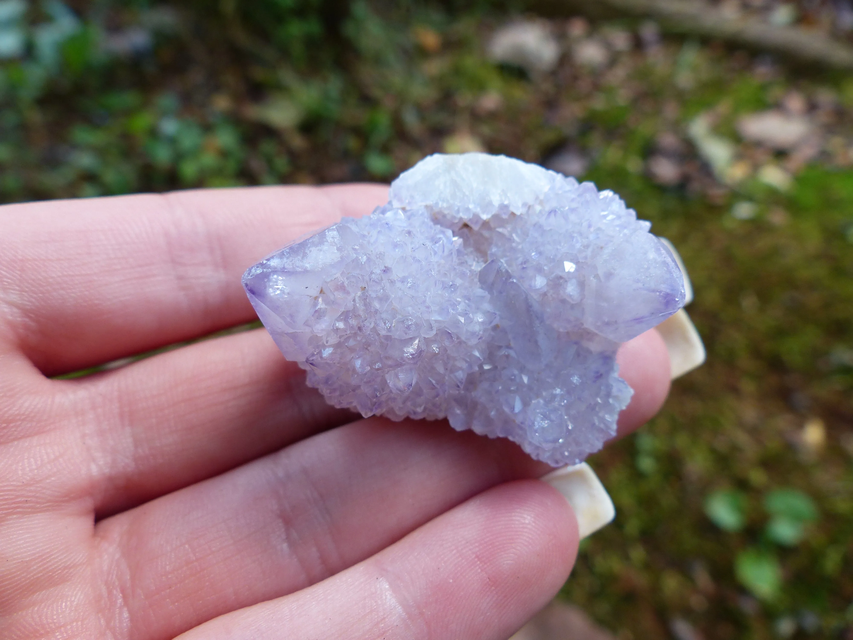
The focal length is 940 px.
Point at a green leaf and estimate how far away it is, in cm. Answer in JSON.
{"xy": [759, 573], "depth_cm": 35.8}
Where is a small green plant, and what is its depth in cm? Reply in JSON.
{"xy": [774, 533], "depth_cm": 36.3}
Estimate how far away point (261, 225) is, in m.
0.335
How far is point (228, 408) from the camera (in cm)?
30.6
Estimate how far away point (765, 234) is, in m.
0.432
